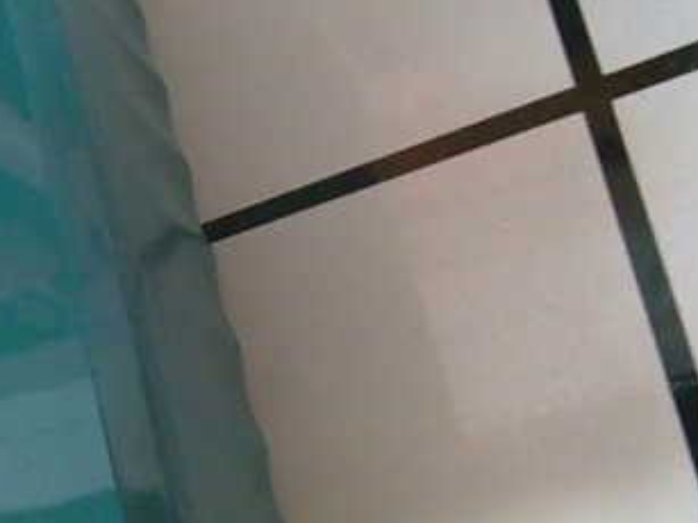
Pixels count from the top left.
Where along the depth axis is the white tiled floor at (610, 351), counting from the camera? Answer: about 12.8 cm
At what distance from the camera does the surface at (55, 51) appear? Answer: about 9.0 cm
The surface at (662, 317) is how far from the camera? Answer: about 12.7 cm
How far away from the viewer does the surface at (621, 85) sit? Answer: about 13.6 cm
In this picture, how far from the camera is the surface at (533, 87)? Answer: about 14.0 cm
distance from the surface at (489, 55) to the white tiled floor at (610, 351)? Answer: about 4.7 cm
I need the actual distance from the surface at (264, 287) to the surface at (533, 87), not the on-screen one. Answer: about 5.0 cm
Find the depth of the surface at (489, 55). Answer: about 14.3 cm
